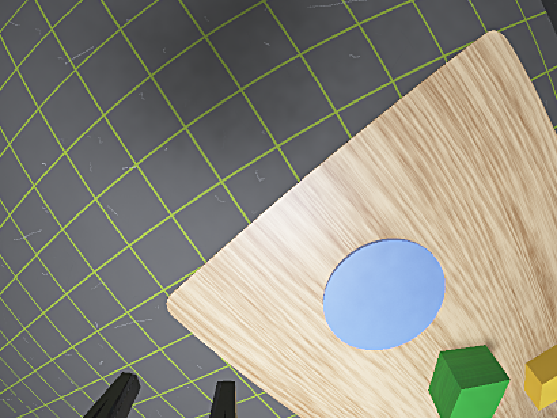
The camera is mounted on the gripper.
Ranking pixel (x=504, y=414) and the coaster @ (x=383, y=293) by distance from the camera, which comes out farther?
pixel (x=504, y=414)

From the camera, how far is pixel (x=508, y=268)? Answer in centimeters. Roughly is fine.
around 24 centimeters

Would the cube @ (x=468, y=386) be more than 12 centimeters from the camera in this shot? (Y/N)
Y

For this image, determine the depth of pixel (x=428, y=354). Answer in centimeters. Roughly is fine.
around 26 centimeters

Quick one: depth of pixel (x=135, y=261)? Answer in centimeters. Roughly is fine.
around 24 centimeters

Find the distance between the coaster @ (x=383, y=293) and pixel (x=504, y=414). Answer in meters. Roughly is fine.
around 0.27 meters

